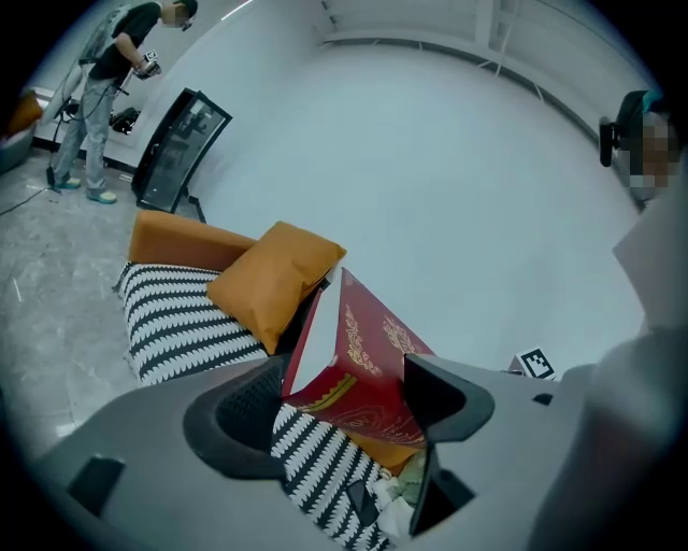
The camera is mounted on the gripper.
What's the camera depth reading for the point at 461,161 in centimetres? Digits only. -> 56.9
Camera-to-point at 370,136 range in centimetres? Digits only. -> 73.4
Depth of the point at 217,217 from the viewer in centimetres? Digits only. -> 118.9
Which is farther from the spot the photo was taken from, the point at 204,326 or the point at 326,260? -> point at 326,260
